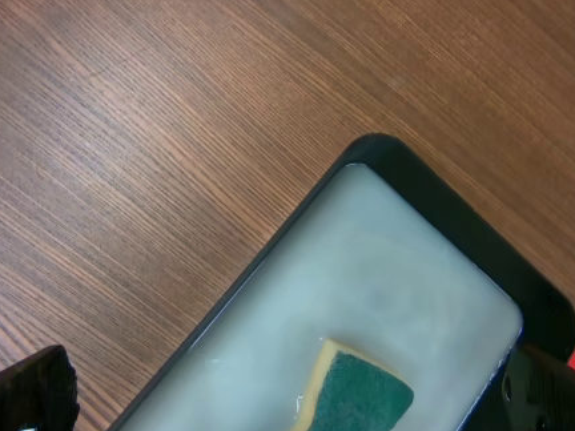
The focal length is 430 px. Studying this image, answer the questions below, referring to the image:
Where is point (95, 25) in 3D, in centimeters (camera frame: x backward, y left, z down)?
(-27.3, 12.2, -12.0)

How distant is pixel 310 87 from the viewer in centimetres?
29.6

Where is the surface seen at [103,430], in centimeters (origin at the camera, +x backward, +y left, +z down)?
(-24.1, 10.3, 12.1)

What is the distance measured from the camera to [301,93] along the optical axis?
0.29m

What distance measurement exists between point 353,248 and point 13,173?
0.21 meters

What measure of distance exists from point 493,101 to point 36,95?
313 millimetres

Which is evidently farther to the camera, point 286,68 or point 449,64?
point 449,64

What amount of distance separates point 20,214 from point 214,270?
0.12 m

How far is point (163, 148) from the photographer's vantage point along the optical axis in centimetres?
27.0

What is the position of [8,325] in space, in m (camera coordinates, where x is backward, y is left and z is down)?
(-0.240, 0.155, 0.061)

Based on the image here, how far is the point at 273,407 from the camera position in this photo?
10.22 inches

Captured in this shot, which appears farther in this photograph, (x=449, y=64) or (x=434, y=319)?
(x=449, y=64)

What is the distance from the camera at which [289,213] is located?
0.28 meters

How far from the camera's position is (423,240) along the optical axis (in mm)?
292

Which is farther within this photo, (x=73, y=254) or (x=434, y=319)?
(x=434, y=319)

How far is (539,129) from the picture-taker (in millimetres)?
328

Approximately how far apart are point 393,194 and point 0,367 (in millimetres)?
255

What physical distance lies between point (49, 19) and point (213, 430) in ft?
0.88

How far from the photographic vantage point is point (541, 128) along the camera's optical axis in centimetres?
32.9

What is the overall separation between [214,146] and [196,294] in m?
0.09

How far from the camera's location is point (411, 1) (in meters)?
0.32

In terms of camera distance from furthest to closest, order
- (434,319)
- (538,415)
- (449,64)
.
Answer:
(449,64), (434,319), (538,415)

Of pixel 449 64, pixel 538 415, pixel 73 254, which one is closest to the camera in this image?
pixel 538 415
